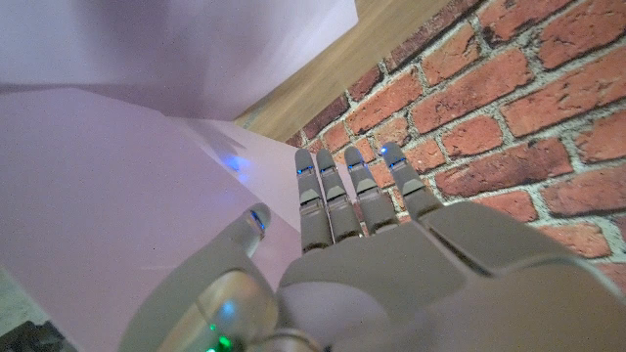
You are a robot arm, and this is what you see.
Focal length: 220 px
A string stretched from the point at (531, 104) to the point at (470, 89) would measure 8.3 centimeters.
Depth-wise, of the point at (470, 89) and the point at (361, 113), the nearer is the point at (470, 89).
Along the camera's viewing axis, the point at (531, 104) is 33.3 centimeters out.
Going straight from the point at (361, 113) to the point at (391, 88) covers 8.6 centimeters.
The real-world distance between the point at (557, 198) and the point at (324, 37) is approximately 42.6 centimeters.
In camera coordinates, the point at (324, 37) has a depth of 27.2 centimeters.
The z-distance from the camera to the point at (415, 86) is 43.4 centimeters.
